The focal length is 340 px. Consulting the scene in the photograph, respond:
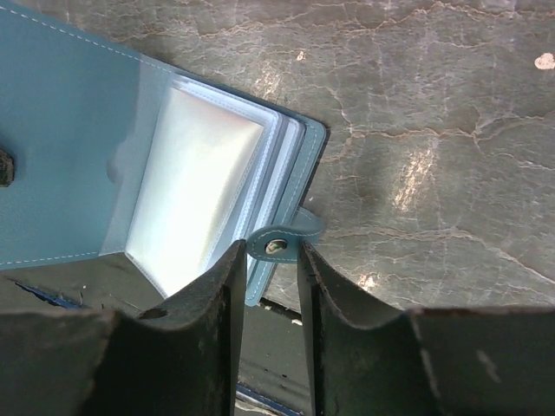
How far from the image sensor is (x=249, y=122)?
150 millimetres

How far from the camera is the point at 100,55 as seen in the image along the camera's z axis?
140 mm

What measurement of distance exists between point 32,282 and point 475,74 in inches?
11.17

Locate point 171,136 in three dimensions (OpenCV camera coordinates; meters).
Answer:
(-0.054, -0.037, 0.173)

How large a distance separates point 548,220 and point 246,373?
176 millimetres

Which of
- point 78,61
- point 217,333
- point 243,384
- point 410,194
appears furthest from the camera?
point 243,384

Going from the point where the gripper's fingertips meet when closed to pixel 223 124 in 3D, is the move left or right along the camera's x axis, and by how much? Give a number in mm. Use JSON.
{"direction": "left", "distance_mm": 22}

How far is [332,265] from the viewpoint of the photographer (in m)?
0.176

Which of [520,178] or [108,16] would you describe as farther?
[108,16]

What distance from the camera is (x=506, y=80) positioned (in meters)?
0.138

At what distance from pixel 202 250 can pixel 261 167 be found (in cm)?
5.4

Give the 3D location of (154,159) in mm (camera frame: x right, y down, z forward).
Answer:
(-64, -27, 179)

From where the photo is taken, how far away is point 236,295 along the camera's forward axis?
106 millimetres

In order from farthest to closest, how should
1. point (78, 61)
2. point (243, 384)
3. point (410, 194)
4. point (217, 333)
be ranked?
point (243, 384) → point (410, 194) → point (78, 61) → point (217, 333)

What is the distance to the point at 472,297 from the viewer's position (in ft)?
0.534

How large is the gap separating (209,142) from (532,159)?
142 millimetres

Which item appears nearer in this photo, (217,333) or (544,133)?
(217,333)

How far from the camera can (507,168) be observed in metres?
0.146

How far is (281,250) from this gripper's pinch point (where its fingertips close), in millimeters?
5

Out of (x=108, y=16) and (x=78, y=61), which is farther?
(x=108, y=16)

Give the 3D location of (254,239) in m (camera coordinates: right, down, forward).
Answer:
(-0.009, 0.013, 0.145)

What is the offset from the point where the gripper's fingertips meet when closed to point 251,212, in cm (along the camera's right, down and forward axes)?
(-0.9, -1.6, 1.4)

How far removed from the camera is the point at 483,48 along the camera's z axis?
0.451 feet

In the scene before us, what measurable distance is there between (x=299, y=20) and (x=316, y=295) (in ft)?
0.408

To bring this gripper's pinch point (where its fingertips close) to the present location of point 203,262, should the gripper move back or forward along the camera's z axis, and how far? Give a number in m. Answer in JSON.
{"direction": "forward", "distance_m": 0.026}

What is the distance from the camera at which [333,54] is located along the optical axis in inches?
5.97

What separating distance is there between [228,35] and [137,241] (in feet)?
0.391
